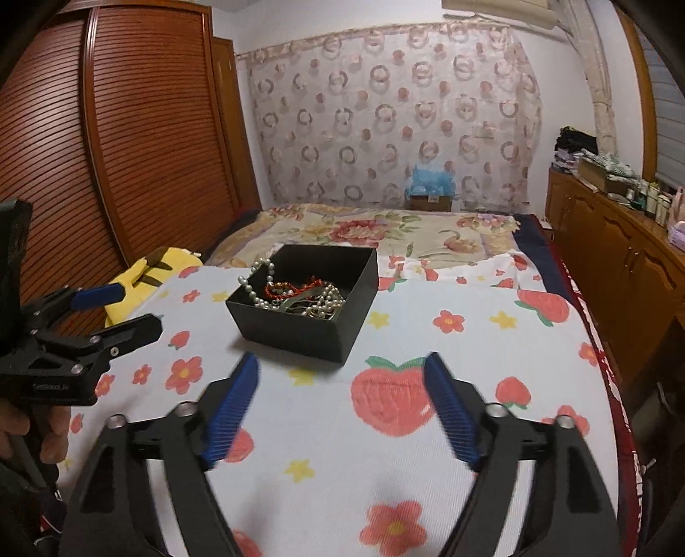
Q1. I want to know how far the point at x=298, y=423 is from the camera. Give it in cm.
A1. 19.8 centimetres

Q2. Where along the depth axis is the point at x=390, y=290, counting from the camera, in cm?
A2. 32.6 centimetres

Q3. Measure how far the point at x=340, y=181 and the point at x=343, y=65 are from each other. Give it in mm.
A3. 997 millimetres

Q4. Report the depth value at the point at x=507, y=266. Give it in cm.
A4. 73.9 centimetres

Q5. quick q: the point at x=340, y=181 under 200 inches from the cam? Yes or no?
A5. Yes

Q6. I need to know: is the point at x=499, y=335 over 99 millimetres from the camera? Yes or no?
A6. Yes

